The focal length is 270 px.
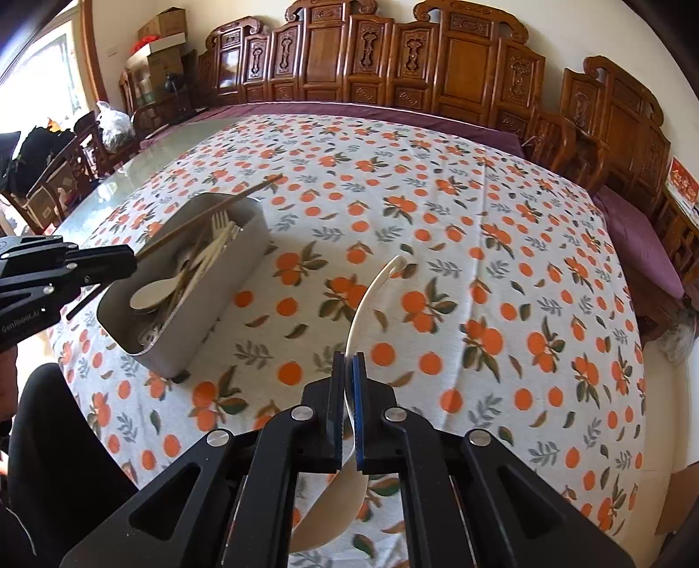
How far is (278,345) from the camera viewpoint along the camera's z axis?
23.0 cm

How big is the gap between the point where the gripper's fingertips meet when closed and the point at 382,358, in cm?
9.8

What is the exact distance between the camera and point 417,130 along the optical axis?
538 mm

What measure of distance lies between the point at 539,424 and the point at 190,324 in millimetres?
324

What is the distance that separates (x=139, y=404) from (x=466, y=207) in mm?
471

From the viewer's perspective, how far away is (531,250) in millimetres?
298

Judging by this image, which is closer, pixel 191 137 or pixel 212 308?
pixel 212 308

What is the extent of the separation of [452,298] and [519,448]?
16.0 centimetres

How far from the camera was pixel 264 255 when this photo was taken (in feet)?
0.969

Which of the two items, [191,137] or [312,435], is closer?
[312,435]

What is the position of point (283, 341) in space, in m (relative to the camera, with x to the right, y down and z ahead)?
(-0.057, 0.041, 0.233)

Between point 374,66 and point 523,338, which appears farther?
point 374,66

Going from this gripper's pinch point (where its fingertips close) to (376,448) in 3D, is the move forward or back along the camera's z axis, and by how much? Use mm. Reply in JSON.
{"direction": "back", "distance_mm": 61}

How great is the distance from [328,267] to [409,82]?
1.175 meters

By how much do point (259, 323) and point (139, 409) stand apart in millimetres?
158

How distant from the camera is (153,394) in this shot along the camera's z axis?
0.197m

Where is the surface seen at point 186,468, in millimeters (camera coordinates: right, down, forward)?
(-43, 46, 51)

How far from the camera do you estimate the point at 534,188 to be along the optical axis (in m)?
0.401

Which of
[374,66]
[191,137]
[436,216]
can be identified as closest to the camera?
[436,216]

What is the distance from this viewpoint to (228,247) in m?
0.229

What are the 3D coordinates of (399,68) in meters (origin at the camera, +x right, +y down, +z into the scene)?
(0.234, -1.039, 0.894)

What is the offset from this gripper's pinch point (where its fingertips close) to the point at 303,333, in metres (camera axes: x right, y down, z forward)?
(-0.041, -0.002, 0.108)

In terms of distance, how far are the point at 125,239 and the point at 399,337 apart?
465 millimetres

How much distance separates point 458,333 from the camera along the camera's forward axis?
9.16 inches

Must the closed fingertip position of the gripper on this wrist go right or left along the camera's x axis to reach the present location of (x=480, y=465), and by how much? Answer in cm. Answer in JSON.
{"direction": "right", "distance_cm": 3.3}

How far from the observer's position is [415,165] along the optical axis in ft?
1.375

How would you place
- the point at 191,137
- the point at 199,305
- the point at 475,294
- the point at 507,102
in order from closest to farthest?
the point at 199,305 < the point at 475,294 < the point at 191,137 < the point at 507,102
